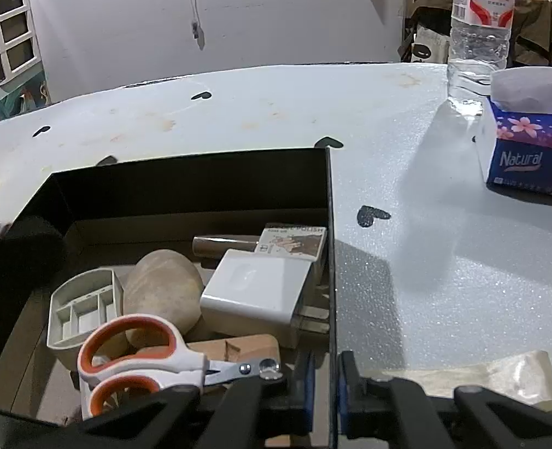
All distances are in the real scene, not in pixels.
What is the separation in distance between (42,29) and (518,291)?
54.62 inches

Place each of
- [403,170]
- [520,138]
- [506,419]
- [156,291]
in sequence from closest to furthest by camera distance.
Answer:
[506,419] → [156,291] → [520,138] → [403,170]

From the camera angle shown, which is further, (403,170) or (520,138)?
(403,170)

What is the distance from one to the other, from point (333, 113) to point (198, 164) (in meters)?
0.229

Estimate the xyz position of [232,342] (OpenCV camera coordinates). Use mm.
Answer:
(-22, 56, 190)

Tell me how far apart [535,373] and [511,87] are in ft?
0.734

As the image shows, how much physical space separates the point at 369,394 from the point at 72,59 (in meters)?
1.346

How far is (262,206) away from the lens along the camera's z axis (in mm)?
262

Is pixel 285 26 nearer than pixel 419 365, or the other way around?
pixel 419 365

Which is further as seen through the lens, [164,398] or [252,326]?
[252,326]

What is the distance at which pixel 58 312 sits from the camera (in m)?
0.219

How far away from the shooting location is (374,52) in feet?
3.534

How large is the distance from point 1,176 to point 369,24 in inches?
38.42

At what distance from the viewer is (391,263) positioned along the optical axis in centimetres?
24.8

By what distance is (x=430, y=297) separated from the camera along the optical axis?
0.223 meters

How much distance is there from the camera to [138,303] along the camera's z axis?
207mm

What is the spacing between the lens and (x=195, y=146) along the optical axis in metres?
0.403

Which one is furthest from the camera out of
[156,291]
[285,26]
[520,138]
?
[285,26]

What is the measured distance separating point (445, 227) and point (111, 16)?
3.808 feet

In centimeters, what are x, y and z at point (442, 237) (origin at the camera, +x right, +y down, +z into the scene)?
(11.3, 0.7, 26.2)

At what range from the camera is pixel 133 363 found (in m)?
0.170

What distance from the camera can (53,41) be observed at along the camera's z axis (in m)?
1.061

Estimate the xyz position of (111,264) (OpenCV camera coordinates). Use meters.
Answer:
(-0.119, 0.026, 0.276)
